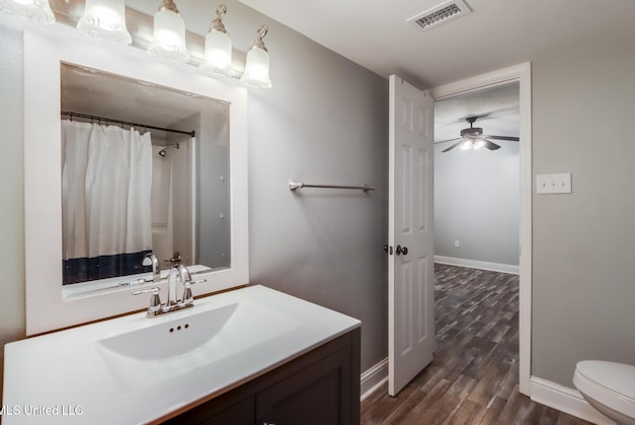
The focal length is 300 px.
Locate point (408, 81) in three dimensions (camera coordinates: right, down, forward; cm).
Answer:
(66, -94, 218)

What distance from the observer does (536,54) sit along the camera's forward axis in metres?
1.79

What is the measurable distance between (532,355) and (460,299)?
6.03ft

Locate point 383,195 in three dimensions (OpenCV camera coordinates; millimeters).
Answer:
(468, -122, 2142)

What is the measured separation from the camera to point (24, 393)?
0.61 metres

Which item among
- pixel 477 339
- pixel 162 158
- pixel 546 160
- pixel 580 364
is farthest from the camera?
pixel 477 339

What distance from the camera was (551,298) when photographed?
1.82 m

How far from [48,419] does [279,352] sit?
0.45 meters

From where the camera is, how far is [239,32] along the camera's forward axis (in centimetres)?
132

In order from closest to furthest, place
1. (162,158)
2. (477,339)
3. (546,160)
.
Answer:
(162,158)
(546,160)
(477,339)

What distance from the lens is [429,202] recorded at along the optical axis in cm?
227

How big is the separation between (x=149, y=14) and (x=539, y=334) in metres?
2.58

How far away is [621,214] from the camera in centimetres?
160

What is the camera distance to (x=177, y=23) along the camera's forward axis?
1.03 m

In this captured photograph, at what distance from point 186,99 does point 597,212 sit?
216 cm

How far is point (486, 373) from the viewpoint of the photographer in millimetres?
2111

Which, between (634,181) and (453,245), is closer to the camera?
(634,181)

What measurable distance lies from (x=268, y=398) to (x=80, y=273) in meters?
0.73

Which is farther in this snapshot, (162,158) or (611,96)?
(611,96)

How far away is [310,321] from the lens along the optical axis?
986 millimetres

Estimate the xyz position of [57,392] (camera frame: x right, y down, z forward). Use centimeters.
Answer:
(-53, 37, 61)

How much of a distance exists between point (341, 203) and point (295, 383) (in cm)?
114

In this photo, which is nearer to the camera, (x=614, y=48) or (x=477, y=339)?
(x=614, y=48)
